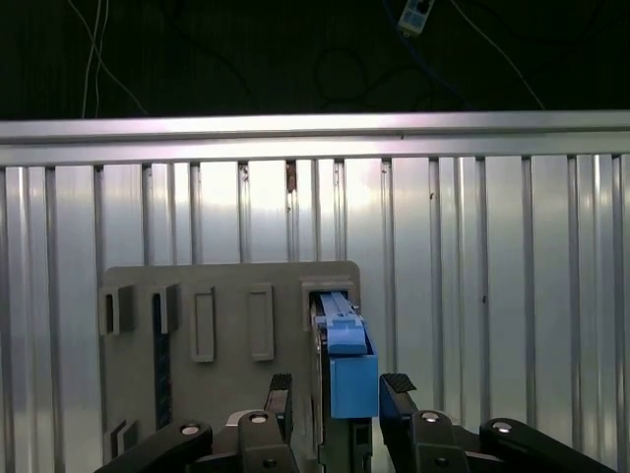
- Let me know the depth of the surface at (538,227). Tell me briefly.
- Estimated at 329 mm.
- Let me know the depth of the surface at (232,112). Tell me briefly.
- Estimated at 1141 mm.
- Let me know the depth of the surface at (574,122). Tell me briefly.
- Estimated at 326 mm.
